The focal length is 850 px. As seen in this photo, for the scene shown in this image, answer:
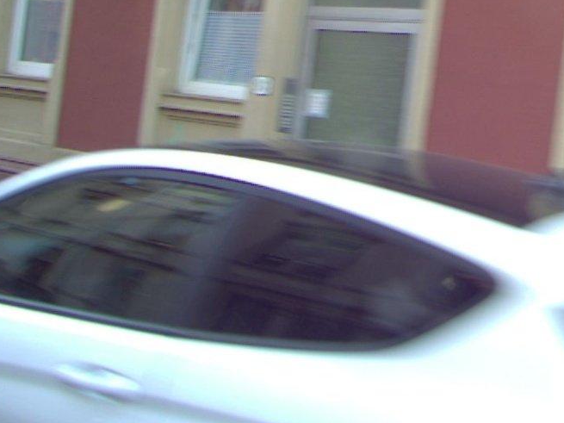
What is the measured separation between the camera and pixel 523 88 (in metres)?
5.66

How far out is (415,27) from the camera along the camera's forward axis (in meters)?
6.49

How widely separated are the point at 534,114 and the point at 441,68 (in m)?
0.83

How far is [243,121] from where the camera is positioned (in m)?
7.45

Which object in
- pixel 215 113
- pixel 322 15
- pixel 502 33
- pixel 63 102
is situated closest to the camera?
pixel 502 33

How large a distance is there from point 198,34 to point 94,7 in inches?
47.0

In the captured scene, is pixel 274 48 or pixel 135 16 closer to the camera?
pixel 274 48

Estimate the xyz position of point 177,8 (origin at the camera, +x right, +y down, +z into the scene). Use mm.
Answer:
(-924, -1821, 8151)

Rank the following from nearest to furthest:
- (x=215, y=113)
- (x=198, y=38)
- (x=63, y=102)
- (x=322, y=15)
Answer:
1. (x=322, y=15)
2. (x=215, y=113)
3. (x=198, y=38)
4. (x=63, y=102)

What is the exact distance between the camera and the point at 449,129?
6.04 meters

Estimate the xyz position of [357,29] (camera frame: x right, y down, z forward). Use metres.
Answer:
(0.61, -1.42, 6.87)

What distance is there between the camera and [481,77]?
588 cm

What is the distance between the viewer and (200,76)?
331 inches

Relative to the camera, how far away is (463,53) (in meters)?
5.98

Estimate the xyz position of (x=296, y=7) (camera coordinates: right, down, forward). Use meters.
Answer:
(0.13, -1.65, 7.17)

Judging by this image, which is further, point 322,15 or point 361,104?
point 361,104

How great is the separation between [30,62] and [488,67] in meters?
6.13

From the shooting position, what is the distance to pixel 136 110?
840cm

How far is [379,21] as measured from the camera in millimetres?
6722

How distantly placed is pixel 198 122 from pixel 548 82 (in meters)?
3.44

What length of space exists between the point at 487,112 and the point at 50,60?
5691 millimetres

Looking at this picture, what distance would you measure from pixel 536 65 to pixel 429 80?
2.88 ft
